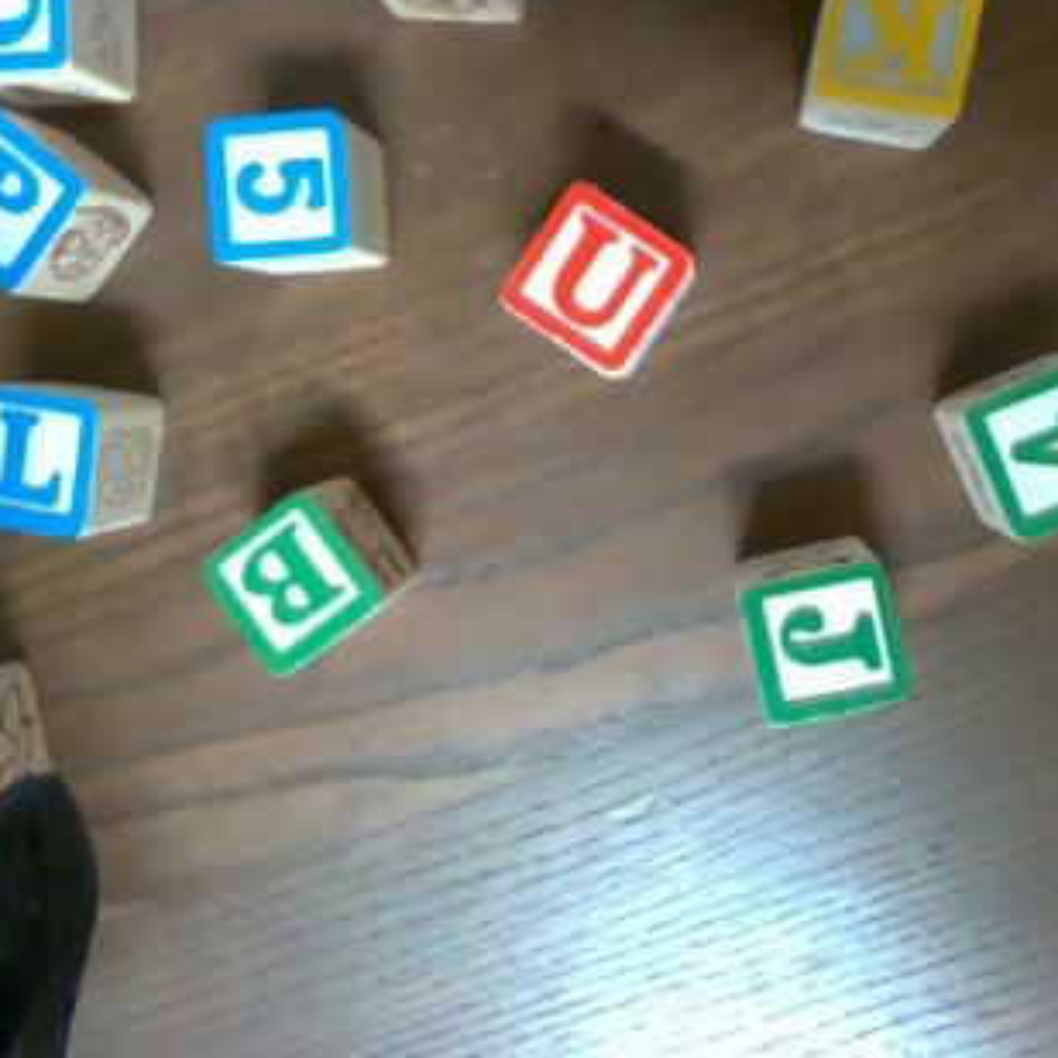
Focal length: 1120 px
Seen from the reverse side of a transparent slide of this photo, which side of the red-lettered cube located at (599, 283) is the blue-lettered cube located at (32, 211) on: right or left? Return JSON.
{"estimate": "right"}
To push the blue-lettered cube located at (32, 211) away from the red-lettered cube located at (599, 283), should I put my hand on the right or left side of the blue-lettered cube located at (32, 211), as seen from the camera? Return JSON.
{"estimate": "right"}
